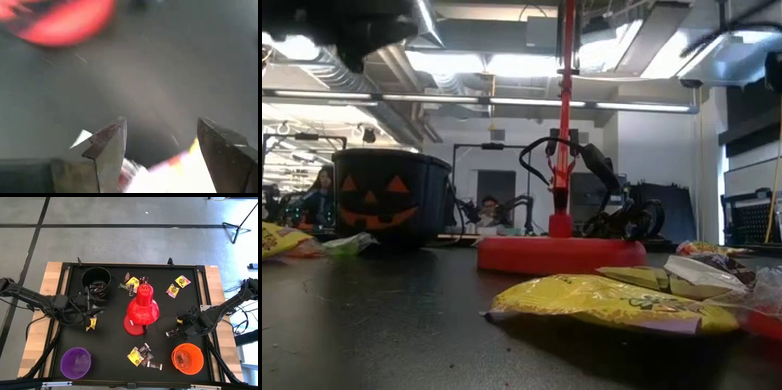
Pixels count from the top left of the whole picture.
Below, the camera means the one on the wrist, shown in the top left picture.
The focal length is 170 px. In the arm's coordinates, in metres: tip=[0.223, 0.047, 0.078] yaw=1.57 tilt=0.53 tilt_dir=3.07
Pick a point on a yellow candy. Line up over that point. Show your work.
Yellow candy: at (190, 166)
Where the gripper would land: (152, 126)
Gap right in the image ≈ 0.041 m
Gap up in the image ≈ -0.044 m
Image right, in the arm's axes = (cos(yaw), sin(yaw)) = (cos(1.57), sin(1.57)) = (0.001, 1.000)
Image up, in the arm's axes = (-sin(yaw), cos(yaw)) = (-1.000, 0.001)
Move = gap right × image right + gap up × image up = 0.041 × (0.001, 1.000) + (-0.044) × (-1.000, 0.001) = (0.044, 0.041) m
Goal = tip + move = (0.223, 0.047) + (0.044, 0.041) = (0.267, 0.088) m
Length of the move = √(0.044² + 0.041²) = 0.060 m
Lined up before moving (within 0.02 m)? 0.060 ≥ 0.02, so no
